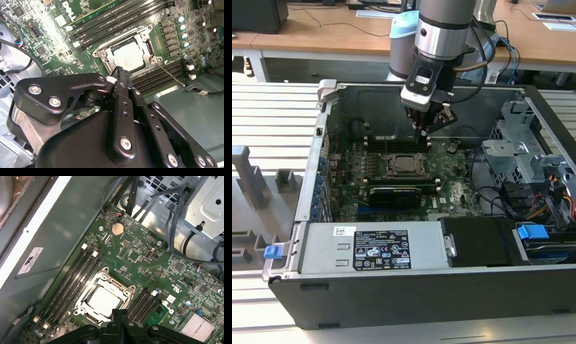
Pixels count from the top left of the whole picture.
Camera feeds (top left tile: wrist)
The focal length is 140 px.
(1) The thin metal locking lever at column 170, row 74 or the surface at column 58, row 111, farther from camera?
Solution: the thin metal locking lever at column 170, row 74
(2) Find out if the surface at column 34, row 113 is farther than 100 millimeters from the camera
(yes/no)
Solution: no
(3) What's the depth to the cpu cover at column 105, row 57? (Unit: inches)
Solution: 8.9 inches
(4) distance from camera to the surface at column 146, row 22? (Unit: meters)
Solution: 0.208 meters
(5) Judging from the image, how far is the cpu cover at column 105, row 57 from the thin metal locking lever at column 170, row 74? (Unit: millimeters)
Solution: 119 millimeters
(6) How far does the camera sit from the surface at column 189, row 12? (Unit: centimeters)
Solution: 20.4 centimeters
